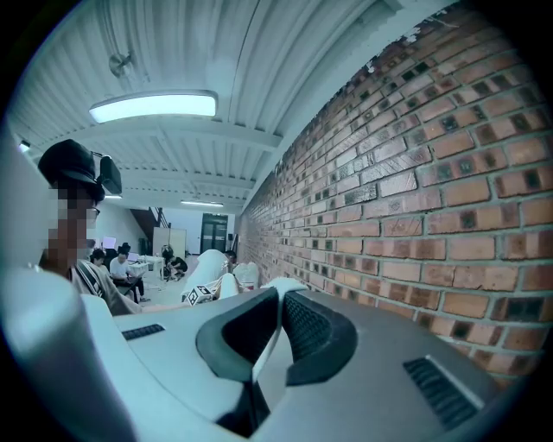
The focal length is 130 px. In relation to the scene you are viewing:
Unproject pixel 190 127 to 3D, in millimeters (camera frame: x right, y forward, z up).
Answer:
(-992, 1076, 1076)

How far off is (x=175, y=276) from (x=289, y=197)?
465.3 centimetres

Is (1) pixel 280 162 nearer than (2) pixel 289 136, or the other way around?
(2) pixel 289 136

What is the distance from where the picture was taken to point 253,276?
4.703 ft

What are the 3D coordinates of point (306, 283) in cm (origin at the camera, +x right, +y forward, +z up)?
(14.2, 67.4, -32.5)

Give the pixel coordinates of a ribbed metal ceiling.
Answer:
(285, 52)

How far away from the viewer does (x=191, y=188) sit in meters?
3.09

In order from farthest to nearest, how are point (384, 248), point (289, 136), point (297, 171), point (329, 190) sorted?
point (289, 136)
point (297, 171)
point (329, 190)
point (384, 248)

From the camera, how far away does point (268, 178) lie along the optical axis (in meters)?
1.58

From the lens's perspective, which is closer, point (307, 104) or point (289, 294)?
point (289, 294)

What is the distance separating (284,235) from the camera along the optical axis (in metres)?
1.00

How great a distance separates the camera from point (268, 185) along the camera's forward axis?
61.23 inches

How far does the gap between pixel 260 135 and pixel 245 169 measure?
1.04m

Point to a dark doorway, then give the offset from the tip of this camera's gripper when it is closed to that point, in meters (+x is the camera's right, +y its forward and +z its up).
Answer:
[212, 230], offset (-3.041, 5.420, -0.241)

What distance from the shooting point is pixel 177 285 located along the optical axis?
122.67 inches

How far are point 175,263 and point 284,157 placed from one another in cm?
453.8

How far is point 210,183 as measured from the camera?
2575mm

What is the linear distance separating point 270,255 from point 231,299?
3.986ft

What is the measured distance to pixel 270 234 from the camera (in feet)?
4.35
